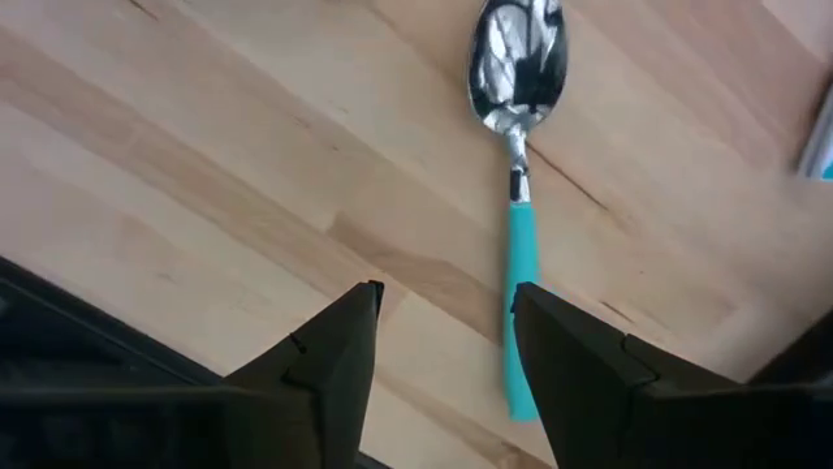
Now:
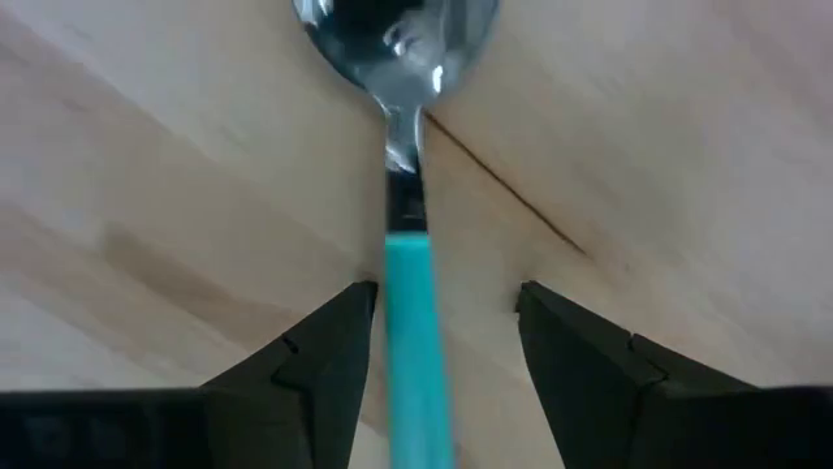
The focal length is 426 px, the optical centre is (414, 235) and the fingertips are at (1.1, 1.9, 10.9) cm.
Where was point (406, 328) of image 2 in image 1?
[518, 261]
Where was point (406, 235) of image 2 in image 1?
[518, 206]
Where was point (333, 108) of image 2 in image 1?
[473, 141]
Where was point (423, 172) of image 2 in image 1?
[528, 170]
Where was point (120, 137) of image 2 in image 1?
[354, 162]
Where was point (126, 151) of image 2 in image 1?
[356, 170]
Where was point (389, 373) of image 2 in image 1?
[507, 291]
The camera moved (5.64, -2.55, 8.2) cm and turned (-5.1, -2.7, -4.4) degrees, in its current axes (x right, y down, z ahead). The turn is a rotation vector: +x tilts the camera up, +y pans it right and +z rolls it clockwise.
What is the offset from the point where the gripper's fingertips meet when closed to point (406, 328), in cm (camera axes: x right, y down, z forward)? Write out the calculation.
Match in image 1: (518, 261)
Lens distortion: small
Corrected for the turn = (518, 261) rotated by (5.1, 2.7, 4.4) degrees = (538, 232)
Parallax in x = 538 − 406 = 132 px
Pixels from centre = 538 − 414 = 124 px
Depth = (focal length × move right − pixels from centre × move ahead) / parallax = (426 × 5.64 − 124 × 8.2) / 132 = (2402.64 − 1016.8) / 132 = 1385.84 / 132 = 10.5 cm
Right of the camera = (x − centre x) × depth / focal length = (406 − 414) × 10.5 / 426 = -0.2 cm
Down from the camera = (y − centre y) × depth / focal length = (328 − 235) × 10.5 / 426 = 2.3 cm
From the fingertips = (right, down, depth) − fingertips = (-0.2, 2.3, 10.5) − (1.1, 1.9, 10.9) = (-1.3, 0.4, -0.4) cm
Between the fingers? yes
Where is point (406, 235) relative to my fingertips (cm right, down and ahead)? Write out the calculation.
Match in image 1: (518, 206)
Lens distortion: small
Corrected for the turn = (518, 206) rotated by (5.1, 2.7, 4.4) degrees = (544, 176)
Parallax in x = 544 − 406 = 138 px
Pixels from centre = 544 − 414 = 130 px
Depth = (focal length × move right − pixels from centre × move ahead) / parallax = (426 × 5.64 − 130 × 8.2) / 138 = (2402.64 − 1066) / 138 = 1336.64 / 138 = 9.7 cm
Right of the camera = (x − centre x) × depth / focal length = (406 − 414) × 9.7 / 426 = -0.2 cm
Down from the camera = (y − centre y) × depth / focal length = (235 − 235) × 9.7 / 426 = 0.0 cm
From the fingertips = (right, down, depth) − fingertips = (-0.2, 0.0, 9.7) − (1.1, 1.9, 10.9) = (-1.3, -1.9, -1.2) cm
Between the fingers? no
